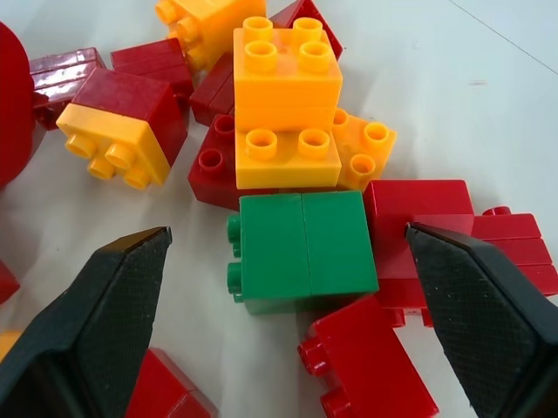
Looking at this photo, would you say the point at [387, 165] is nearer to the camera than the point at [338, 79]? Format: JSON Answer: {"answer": false}
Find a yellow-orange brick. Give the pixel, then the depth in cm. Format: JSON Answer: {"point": [289, 112], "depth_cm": 10.8}
